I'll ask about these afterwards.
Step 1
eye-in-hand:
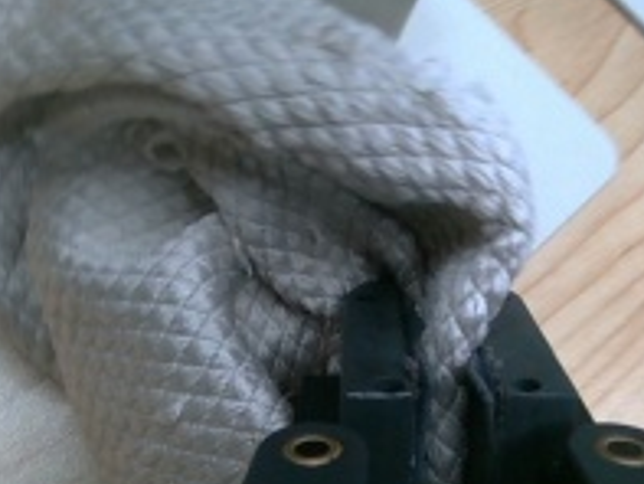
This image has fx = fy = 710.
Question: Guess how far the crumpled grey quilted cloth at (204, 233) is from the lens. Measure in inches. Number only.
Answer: 3.9

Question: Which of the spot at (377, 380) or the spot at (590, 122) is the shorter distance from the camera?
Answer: spot at (377, 380)

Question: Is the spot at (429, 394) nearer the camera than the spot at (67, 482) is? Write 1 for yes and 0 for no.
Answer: 1

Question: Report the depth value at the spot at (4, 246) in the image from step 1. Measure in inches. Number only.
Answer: 4.0

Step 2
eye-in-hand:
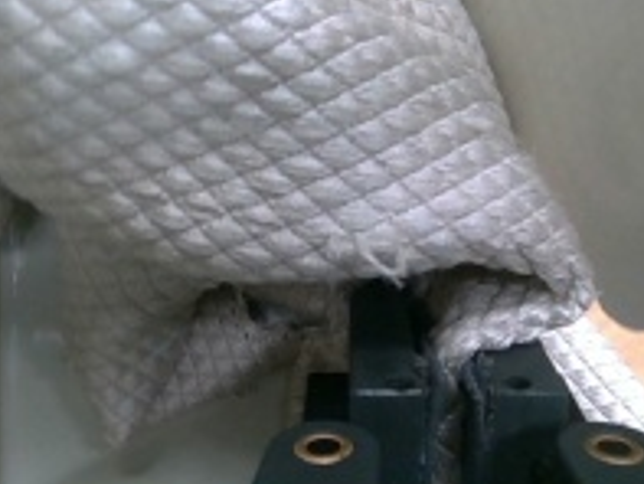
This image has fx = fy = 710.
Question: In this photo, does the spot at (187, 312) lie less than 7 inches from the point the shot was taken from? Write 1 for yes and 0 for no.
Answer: 1

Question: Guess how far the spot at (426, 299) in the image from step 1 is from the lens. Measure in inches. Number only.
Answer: 3.7

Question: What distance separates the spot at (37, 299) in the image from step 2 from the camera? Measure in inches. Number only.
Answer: 4.2

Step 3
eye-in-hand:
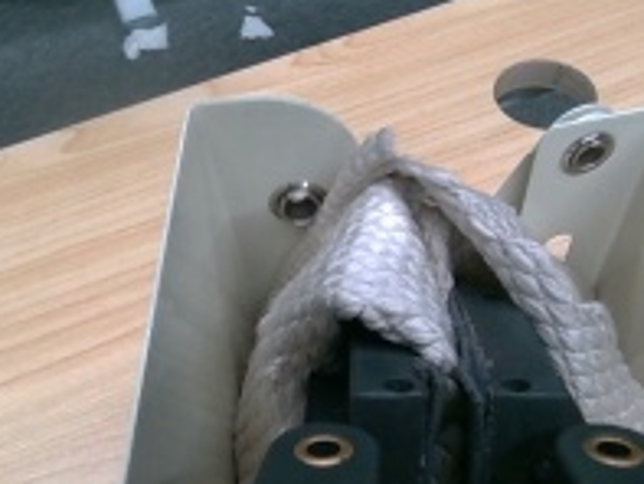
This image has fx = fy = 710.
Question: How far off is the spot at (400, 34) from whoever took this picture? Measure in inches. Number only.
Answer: 15.1

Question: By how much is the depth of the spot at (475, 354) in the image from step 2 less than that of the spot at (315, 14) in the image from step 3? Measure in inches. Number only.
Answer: 52.2

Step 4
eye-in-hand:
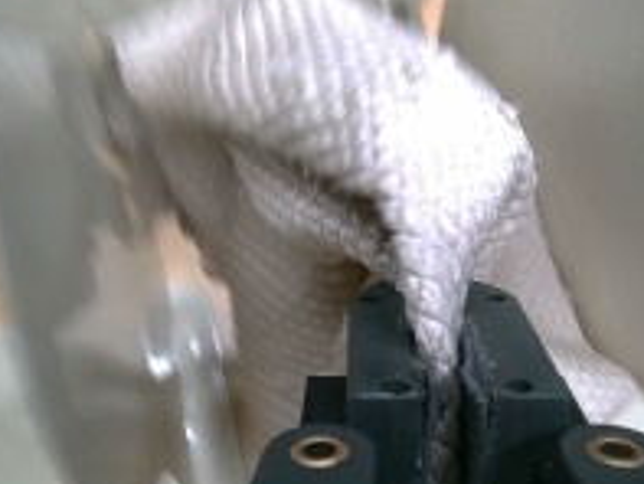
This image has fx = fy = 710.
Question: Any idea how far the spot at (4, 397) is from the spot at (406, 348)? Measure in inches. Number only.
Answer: 6.2

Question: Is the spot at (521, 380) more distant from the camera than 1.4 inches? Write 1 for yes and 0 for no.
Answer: 1

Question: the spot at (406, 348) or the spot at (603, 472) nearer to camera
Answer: spot at (603, 472)

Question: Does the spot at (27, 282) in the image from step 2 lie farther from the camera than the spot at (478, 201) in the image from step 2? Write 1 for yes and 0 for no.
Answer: 1

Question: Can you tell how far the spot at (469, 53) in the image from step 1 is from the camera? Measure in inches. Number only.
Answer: 6.9

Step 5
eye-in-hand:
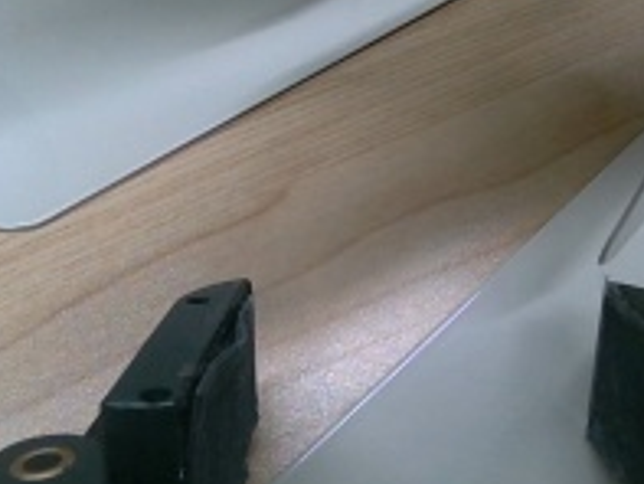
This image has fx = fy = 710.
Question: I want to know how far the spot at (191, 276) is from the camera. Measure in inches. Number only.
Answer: 4.8

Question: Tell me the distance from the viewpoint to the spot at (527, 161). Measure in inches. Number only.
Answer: 5.4

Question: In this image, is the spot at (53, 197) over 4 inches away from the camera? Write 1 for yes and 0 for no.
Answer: 1

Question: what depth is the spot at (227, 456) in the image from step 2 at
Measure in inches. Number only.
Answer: 3.9

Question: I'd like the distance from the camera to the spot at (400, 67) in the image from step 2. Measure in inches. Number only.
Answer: 3.0

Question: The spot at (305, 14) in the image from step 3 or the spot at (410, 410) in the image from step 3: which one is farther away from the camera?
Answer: spot at (305, 14) in the image from step 3

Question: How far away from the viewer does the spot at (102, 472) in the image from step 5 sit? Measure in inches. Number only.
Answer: 2.4

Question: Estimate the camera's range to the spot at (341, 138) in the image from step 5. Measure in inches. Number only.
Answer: 5.5

